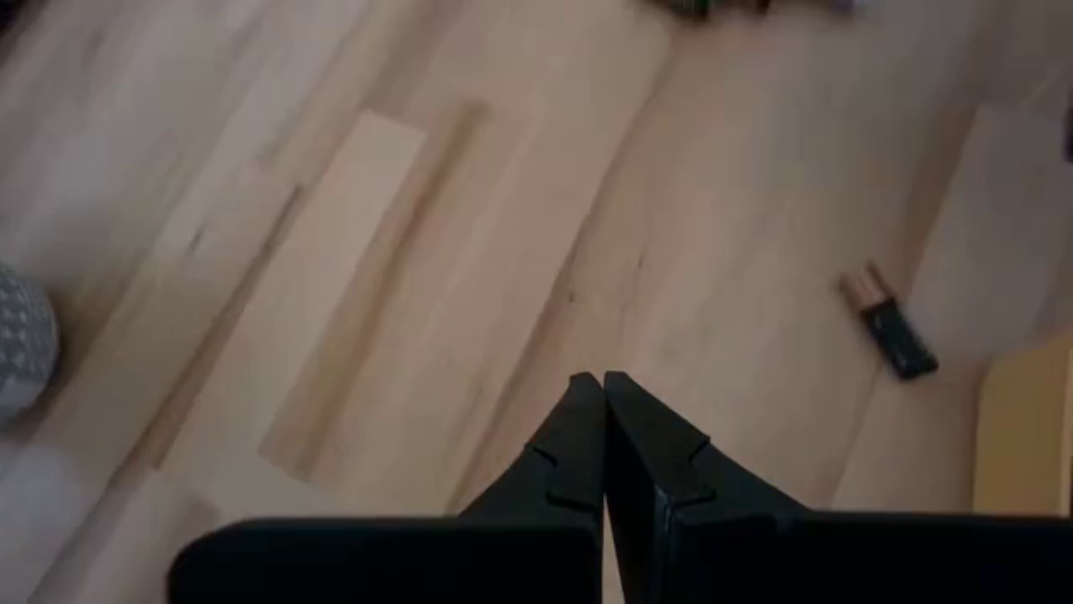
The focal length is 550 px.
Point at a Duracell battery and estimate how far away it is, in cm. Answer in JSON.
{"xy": [865, 291], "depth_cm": 22.1}
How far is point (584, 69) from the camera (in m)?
0.270
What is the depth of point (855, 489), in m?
0.210
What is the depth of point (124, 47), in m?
0.316
